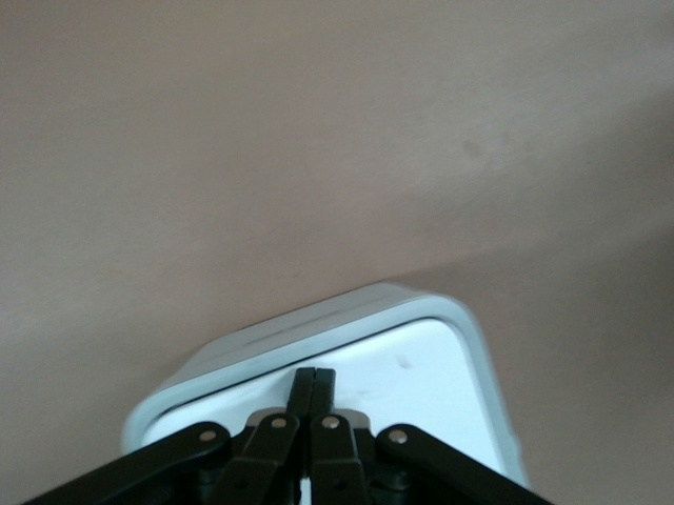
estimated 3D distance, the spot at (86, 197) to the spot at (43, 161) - 0.034 meters
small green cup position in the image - not in frame
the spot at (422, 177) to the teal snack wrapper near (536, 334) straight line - teal snack wrapper not visible
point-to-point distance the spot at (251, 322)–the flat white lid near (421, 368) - 0.145 meters
